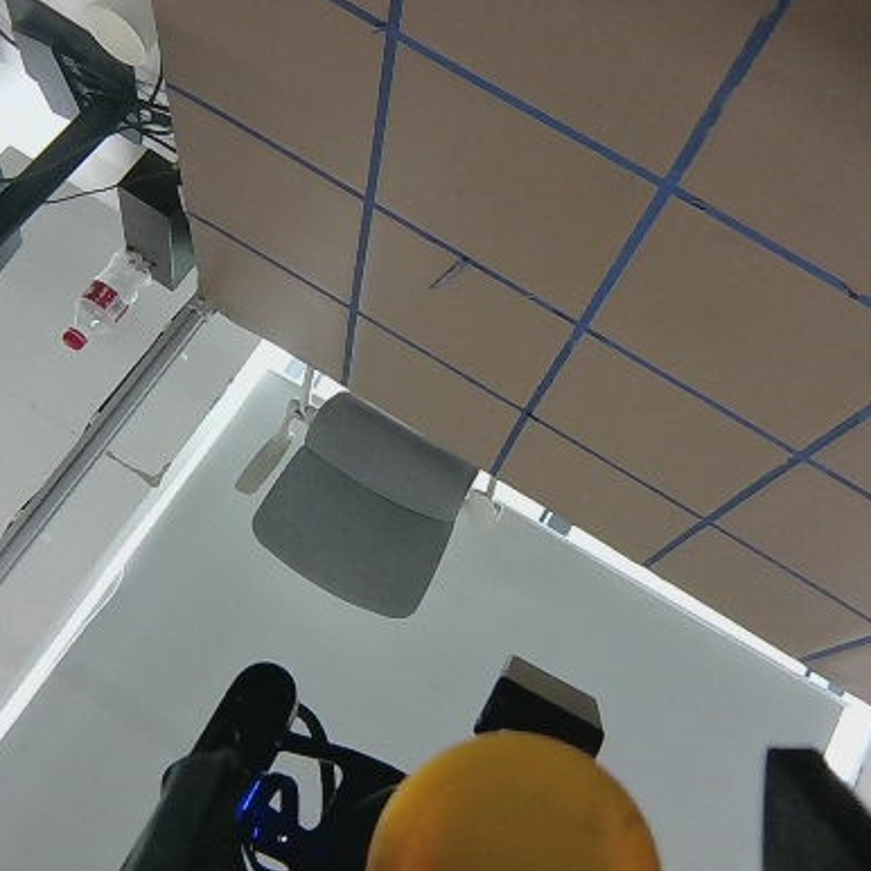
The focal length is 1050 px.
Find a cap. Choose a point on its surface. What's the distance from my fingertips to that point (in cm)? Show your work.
Where the fingertips would meet: at (492, 793), depth ≈ 16.0 cm
Cap: at (515, 858), depth ≈ 16.8 cm
Ahead = object depth − fingertip depth = 16.8 − 16.0 = 0.8 cm
Right of the fingertips ≈ 0.4 cm
Down from the fingertips ≈ 1.3 cm
Total distance = √(ahead² + right² + down²) = √(0.8² + 0.4² + 1.3²) = 1.6 cm
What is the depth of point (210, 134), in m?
1.081
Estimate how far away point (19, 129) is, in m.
1.488
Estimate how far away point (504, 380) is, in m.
1.186
